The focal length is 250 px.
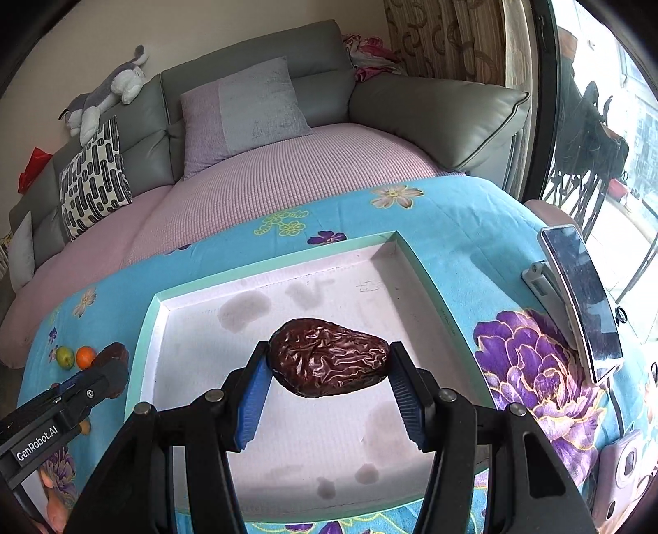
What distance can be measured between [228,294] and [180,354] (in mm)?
86

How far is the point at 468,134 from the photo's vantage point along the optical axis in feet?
1.230

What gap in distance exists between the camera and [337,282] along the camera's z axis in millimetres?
256

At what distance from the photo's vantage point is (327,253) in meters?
0.257

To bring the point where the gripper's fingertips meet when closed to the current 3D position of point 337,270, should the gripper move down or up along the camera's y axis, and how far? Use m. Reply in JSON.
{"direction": "up", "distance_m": 0.049}

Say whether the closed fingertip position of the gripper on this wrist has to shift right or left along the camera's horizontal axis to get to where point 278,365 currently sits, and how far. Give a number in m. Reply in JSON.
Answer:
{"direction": "left", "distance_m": 0.022}

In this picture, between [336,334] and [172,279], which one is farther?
[172,279]

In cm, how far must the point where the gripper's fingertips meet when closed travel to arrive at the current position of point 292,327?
3.1

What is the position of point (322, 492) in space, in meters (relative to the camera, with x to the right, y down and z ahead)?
(-0.003, 0.144, 0.129)

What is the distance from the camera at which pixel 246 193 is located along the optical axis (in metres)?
0.438

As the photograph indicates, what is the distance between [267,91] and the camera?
1.917 feet

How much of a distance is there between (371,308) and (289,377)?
5.59 inches

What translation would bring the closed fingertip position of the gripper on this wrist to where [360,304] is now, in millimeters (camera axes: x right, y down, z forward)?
(29, -16, 102)

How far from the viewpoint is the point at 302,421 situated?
16.7 cm

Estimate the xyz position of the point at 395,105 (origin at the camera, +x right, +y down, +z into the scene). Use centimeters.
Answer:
(18.4, -47.5, 53.8)

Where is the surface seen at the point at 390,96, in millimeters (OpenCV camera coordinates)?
(182, -534, 561)

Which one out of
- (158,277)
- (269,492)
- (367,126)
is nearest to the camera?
(269,492)

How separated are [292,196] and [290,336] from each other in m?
0.357

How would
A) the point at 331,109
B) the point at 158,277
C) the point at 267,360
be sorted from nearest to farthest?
the point at 267,360
the point at 158,277
the point at 331,109

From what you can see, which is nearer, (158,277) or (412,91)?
(158,277)

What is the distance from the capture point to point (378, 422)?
0.520 ft

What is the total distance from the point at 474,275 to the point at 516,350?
91 millimetres

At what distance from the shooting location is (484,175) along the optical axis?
0.440m

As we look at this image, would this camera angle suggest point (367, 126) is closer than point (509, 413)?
No

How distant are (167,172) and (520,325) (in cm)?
109.7

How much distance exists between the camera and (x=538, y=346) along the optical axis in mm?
159

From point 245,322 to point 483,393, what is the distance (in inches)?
8.57
